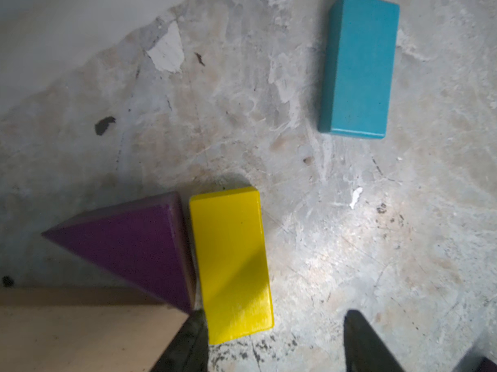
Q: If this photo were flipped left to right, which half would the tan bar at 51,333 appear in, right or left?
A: right
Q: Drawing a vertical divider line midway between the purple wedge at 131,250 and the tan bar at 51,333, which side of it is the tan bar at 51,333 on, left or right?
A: left
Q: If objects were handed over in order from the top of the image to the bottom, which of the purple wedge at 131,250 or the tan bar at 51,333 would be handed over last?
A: the tan bar
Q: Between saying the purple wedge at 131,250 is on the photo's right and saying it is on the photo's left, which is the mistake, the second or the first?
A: the first
